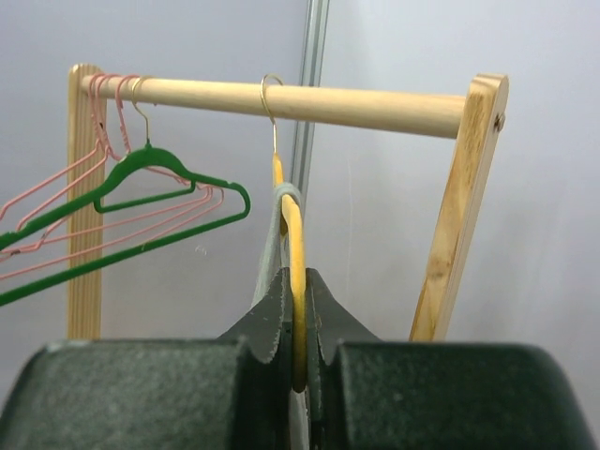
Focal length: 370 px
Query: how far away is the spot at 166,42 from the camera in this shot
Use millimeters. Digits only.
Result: 608
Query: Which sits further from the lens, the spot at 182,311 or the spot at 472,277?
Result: spot at 182,311
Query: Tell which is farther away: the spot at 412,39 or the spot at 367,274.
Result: spot at 367,274
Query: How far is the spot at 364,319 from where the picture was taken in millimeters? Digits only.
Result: 551
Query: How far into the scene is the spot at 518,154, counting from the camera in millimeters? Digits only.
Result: 320
